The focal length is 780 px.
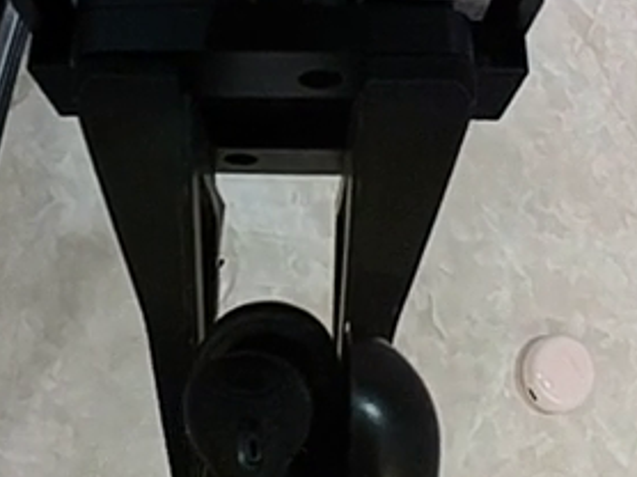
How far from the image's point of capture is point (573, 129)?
1.805 feet

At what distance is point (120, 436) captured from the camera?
1.258 ft

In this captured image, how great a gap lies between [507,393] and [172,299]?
37.2 cm

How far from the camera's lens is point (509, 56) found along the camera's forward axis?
0.150 metres

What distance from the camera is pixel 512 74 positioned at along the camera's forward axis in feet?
0.495

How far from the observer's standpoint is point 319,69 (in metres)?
0.133

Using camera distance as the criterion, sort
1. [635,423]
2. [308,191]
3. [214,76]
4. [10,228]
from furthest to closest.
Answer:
[635,423]
[308,191]
[10,228]
[214,76]

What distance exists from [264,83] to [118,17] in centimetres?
2.9

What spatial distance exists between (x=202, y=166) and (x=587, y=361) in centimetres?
39.4

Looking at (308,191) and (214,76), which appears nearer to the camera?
(214,76)

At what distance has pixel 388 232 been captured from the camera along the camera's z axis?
132 mm

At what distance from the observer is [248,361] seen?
0.316ft

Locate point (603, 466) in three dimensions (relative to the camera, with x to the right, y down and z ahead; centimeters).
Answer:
(18.5, 15.1, 47.5)

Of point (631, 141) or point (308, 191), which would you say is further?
point (631, 141)

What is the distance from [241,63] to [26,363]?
296mm

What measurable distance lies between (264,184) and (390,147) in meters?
0.327

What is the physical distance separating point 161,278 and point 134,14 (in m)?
0.046

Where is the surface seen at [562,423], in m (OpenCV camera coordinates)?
(0.154, 0.119, 0.474)

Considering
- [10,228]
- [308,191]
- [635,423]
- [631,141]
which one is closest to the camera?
[10,228]

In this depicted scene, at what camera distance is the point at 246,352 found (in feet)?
0.327

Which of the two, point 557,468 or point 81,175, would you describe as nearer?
point 81,175

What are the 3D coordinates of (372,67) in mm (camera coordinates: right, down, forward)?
(9, -28, 127)

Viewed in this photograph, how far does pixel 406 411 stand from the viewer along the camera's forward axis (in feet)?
0.344
